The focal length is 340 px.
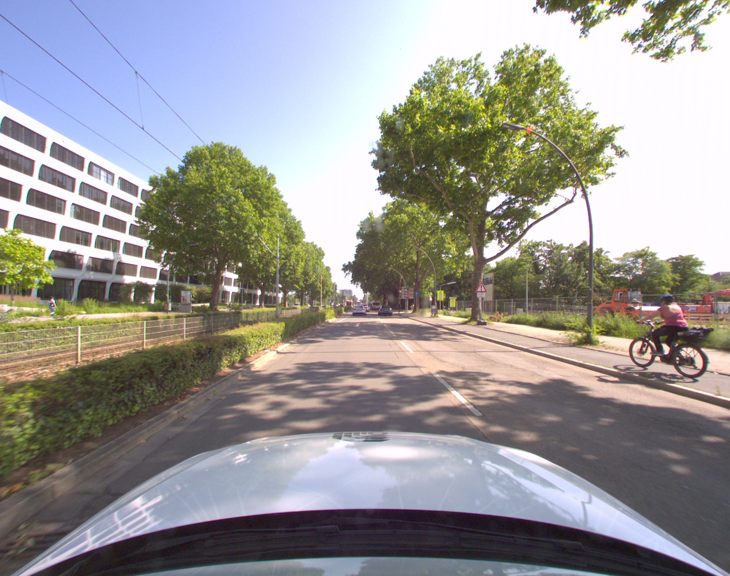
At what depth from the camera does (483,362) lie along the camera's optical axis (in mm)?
8799

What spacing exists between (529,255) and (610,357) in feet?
157

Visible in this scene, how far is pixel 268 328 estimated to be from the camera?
1069cm

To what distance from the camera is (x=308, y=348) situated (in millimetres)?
11141

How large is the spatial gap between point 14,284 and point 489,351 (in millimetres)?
39932

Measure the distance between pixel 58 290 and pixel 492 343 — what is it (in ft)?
190

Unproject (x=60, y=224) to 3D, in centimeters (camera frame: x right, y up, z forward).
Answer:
(-4084, 831, 4458)

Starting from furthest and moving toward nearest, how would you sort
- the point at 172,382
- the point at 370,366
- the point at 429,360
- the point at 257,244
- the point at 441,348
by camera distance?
the point at 257,244
the point at 441,348
the point at 429,360
the point at 370,366
the point at 172,382

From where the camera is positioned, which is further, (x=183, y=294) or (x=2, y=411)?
(x=183, y=294)

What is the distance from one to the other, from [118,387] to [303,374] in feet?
11.7

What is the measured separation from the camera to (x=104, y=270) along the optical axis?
52310 millimetres

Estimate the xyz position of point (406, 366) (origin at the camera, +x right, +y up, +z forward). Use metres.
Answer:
(0.99, -1.86, 8.05)

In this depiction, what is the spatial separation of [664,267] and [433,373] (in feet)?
195

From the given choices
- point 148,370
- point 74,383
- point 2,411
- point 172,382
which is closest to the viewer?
point 2,411

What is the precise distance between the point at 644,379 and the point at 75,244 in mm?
61884

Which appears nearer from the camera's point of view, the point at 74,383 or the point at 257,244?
the point at 74,383

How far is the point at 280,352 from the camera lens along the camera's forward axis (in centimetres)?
1034

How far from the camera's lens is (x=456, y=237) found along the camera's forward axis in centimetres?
4437

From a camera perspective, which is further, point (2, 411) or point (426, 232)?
point (426, 232)

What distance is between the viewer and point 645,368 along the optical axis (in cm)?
783

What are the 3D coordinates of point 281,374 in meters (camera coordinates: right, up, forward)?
(-1.80, -1.84, 7.11)

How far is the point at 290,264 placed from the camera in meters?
72.3

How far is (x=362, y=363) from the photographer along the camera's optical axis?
27.4 ft
